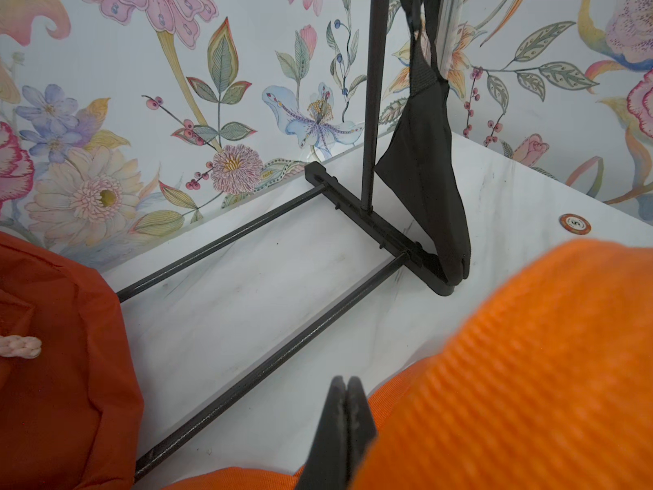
> Depth estimate for the spot at pixel (245, 232), please.
1) 41.4 cm 2) 21.7 cm
1)
> i need the depth for the spot at pixel (374, 315)
1) 61.7 cm 2) 32.2 cm
2)
> Estimate how far from the lens the spot at pixel (538, 192) is.
1) 43.4 cm 2) 29.4 cm
1)
> Checking: how far is the spot at pixel (538, 192) from the spot at pixel (374, 315)?
1) 63.7 cm 2) 36.0 cm 3) 112.9 cm 4) 20.3 cm
2)
> How far off is the spot at pixel (233, 287) from whoever took this picture?
1) 36.4 cm 2) 18.1 cm 3) 25.6 cm
1)
> depth of the spot at pixel (234, 19)
1) 36.9 cm 2) 17.3 cm
1)
